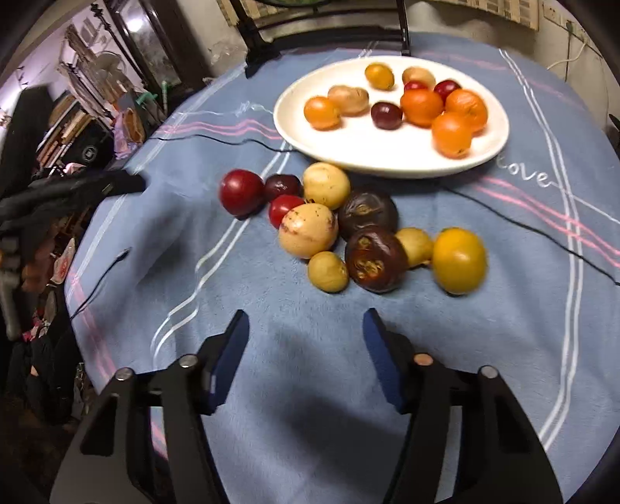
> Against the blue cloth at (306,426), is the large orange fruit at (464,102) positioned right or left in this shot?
right
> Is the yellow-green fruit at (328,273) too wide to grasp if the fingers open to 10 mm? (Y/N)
Y
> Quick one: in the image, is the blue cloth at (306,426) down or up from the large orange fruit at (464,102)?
down
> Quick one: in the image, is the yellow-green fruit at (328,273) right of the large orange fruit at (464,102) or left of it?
left
